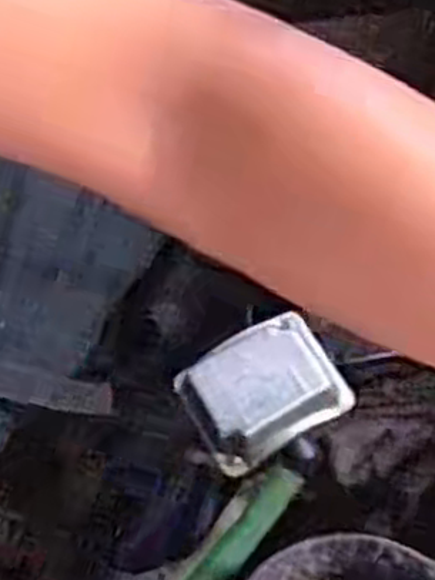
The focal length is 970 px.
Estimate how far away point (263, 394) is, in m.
0.55
